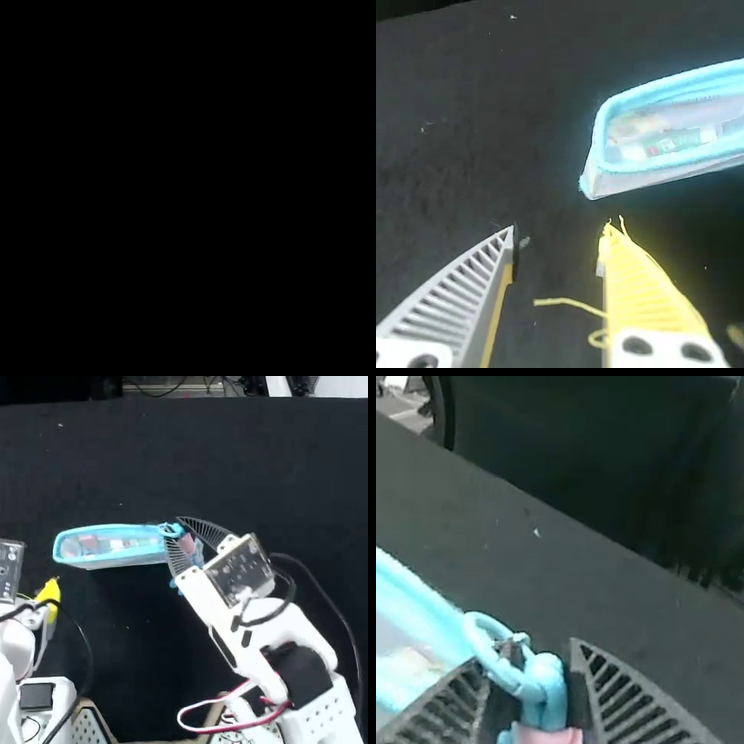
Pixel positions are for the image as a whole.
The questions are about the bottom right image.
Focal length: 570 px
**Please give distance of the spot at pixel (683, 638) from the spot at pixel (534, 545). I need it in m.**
0.149 m

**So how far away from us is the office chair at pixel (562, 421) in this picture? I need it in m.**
0.696 m

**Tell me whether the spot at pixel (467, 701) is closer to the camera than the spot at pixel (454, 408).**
yes

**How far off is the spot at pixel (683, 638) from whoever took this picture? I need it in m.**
0.449 m

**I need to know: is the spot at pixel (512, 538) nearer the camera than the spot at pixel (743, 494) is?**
yes

